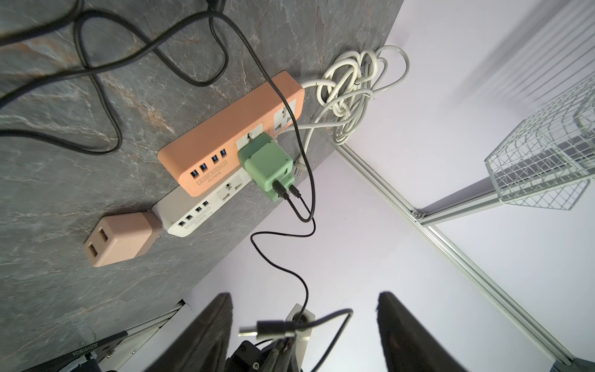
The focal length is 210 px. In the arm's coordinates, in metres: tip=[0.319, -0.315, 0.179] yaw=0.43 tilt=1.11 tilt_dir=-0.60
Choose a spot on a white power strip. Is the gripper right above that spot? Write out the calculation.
White power strip: pixel (182, 211)
Where the gripper would land: (101, 81)
Gap right in the picture ≈ -0.051 m (measured parallel to the ground, though from here the point appears right of the landing spot)
Gap up in the picture ≈ -0.125 m
Picture right, in the arm's axes = (cos(yaw), sin(yaw)) = (cos(0.43), sin(0.43)) = (0.909, 0.417)
Picture up, in the arm's axes = (-sin(yaw), cos(yaw)) = (-0.417, 0.909)
Move = gap right × picture right + gap up × picture up = -0.051 × (0.909, 0.417) + (-0.125) × (-0.417, 0.909) = (0.006, -0.135) m
Goal = tip + move = (0.319, -0.315) + (0.006, -0.135) = (0.325, -0.450) m
Length of the move = √(0.006² + (-0.135)²) = 0.135 m
Lined up (within 0.02 m)? 0.135 ≥ 0.02, so no
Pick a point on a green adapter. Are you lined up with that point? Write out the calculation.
Green adapter: pixel (265, 160)
Where the gripper would land: (101, 81)
Gap right in the picture ≈ 0.046 m
Gap up in the picture ≈ -0.103 m
Picture right, in the arm's axes = (cos(yaw), sin(yaw)) = (cos(0.43), sin(0.43)) = (0.909, 0.417)
Picture up, in the arm's axes = (-sin(yaw), cos(yaw)) = (-0.417, 0.909)
Move = gap right × picture right + gap up × picture up = 0.046 × (0.909, 0.417) + (-0.103) × (-0.417, 0.909) = (0.085, -0.074) m
Goal = tip + move = (0.319, -0.315) + (0.085, -0.074) = (0.404, -0.389) m
Length of the move = √(0.085² + (-0.074)²) = 0.113 m
Lined up (within 0.02 m)? 0.113 ≥ 0.02, so no
